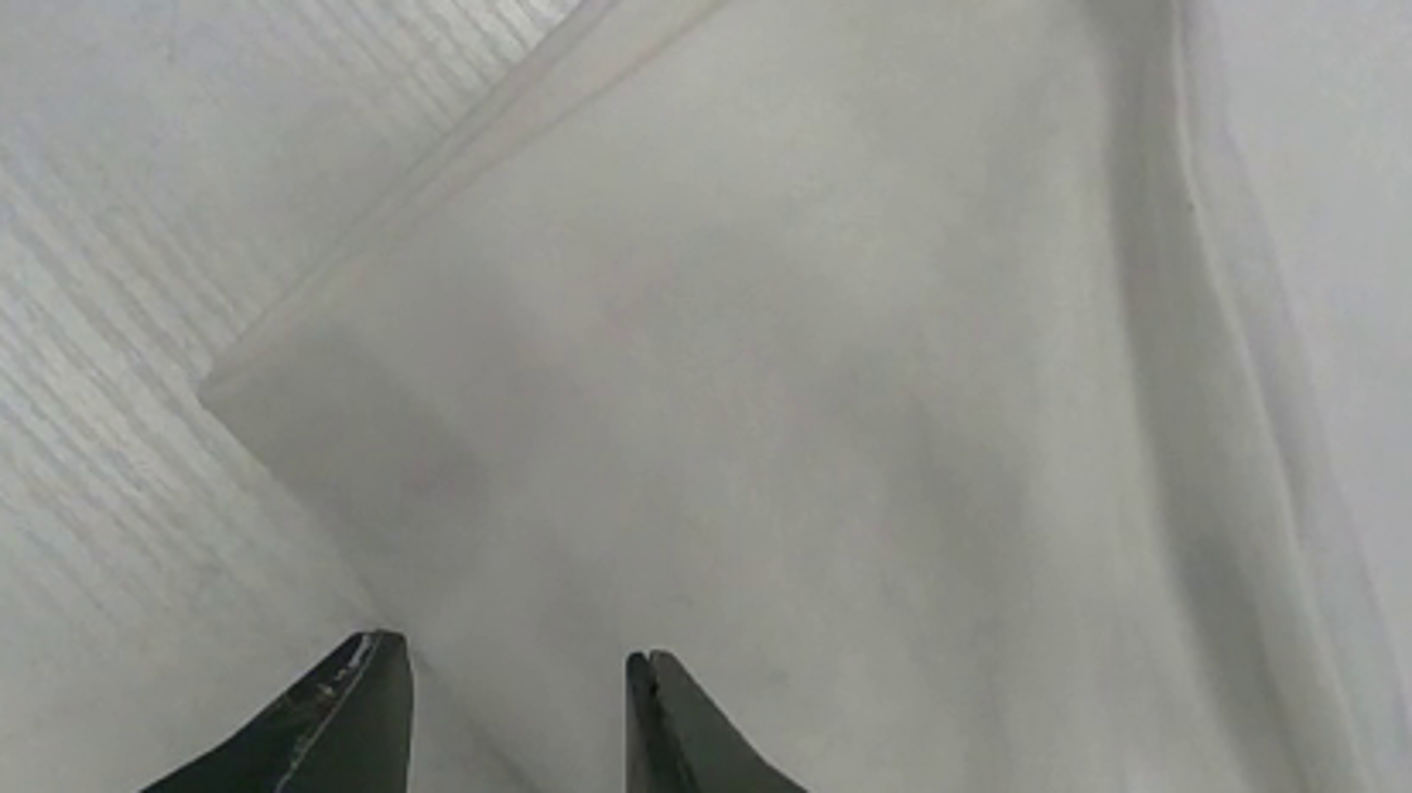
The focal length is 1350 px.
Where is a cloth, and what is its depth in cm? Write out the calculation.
Position in the image: (825, 350)
Opposite edges: (333, 528), (1270, 272)
Size in the image = √((1270 - 333)² + (528 - 272)²) = 971 px
Real size ≈ 13.3 cm
Distance = focal length × real size / size in the image = 1350 × 13.3 / 971 = 18.5 cm
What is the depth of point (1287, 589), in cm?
19.6
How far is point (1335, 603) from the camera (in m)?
0.197
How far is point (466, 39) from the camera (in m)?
0.167
